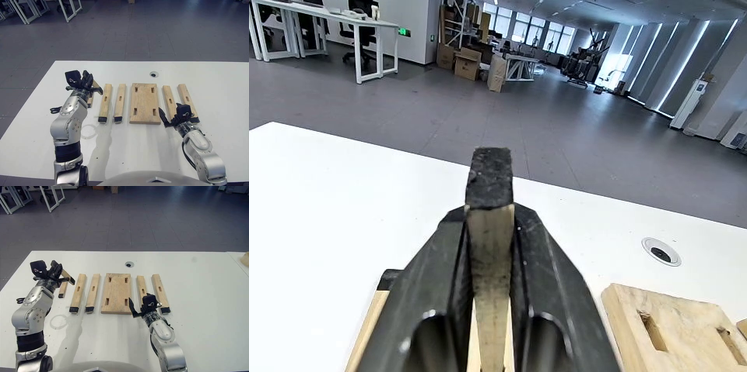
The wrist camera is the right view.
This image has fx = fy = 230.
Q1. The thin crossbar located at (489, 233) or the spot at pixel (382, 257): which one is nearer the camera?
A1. The thin crossbar located at (489, 233)

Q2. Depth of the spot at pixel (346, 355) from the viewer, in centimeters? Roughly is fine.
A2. 18 cm

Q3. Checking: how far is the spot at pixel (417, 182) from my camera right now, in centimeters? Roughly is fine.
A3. 37 cm

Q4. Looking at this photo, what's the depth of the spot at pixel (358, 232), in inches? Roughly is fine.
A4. 11 in

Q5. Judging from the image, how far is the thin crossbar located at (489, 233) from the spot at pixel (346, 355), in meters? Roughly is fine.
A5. 0.19 m

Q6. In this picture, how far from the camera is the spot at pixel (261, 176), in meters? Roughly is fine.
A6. 0.30 m

